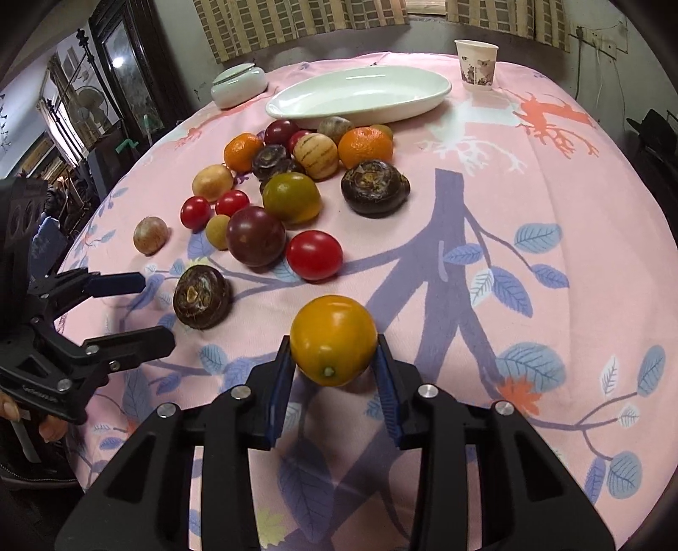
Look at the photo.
Given that the smooth glossy red cherry tomato seen at x=196, y=211 won't move, must the yellow tomato seen at x=333, y=333 go left or right to reach it?
Answer:
Left.
Seen from the camera, does the smooth glossy red cherry tomato seen at x=196, y=211 have to move closer or farther to get over to the yellow tomato seen at x=333, y=333?
Answer:
Closer.
hey, in this photo is the white oval plate seen at x=384, y=94 on the left or right side of the smooth glossy red cherry tomato seen at x=196, y=211?
Answer:
Right.
What depth direction, closer to the camera or farther from it, takes the white oval plate seen at x=384, y=94 to the yellow tomato seen at x=333, y=333?
Answer:
Closer.
